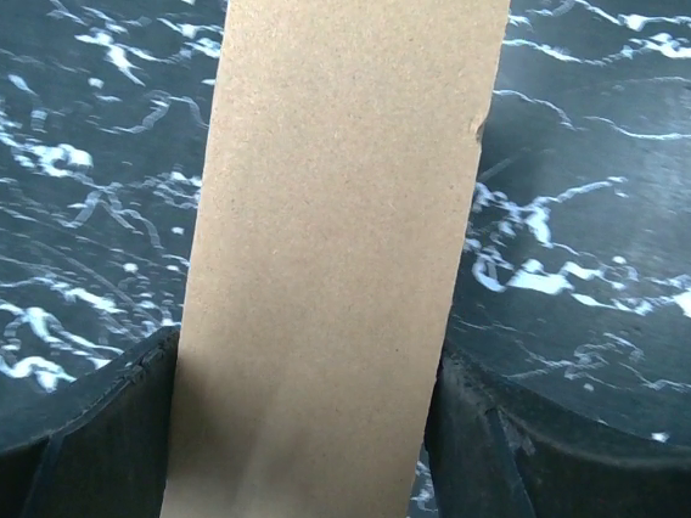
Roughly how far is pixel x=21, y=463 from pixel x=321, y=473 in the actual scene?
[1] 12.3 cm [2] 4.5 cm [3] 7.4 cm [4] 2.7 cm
3
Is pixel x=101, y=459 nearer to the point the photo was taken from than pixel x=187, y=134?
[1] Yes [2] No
1
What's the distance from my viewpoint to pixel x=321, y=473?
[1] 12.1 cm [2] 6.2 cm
1
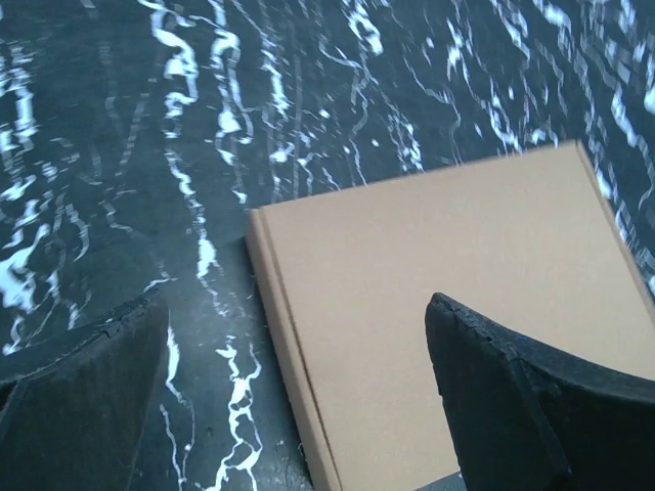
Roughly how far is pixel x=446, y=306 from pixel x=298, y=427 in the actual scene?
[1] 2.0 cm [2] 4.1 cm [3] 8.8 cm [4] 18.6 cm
4
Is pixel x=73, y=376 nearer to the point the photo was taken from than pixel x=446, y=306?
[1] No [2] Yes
2
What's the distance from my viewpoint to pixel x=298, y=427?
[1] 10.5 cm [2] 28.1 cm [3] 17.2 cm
2
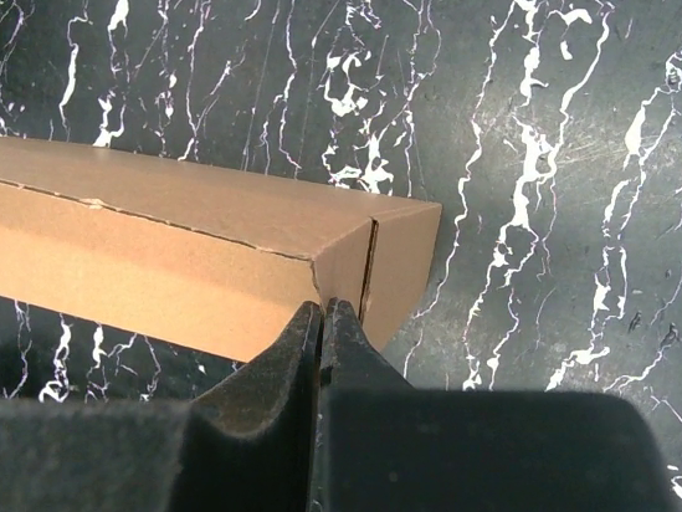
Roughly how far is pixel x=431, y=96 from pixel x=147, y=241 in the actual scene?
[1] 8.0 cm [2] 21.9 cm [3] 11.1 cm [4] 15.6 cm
2
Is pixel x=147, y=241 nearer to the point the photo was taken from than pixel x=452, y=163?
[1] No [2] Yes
2
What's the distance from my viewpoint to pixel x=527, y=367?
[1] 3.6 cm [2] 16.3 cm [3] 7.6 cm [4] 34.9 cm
4
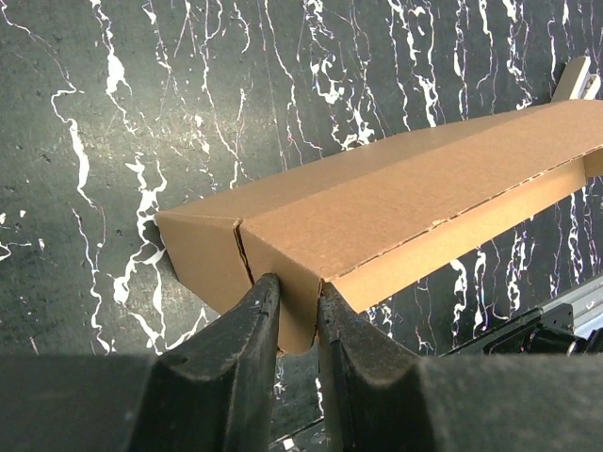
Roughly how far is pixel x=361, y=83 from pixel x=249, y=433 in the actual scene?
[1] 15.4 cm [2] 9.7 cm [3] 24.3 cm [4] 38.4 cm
4
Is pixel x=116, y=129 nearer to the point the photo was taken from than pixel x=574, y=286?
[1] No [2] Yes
2
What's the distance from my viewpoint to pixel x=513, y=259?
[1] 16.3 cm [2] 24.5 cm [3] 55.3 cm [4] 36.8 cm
3
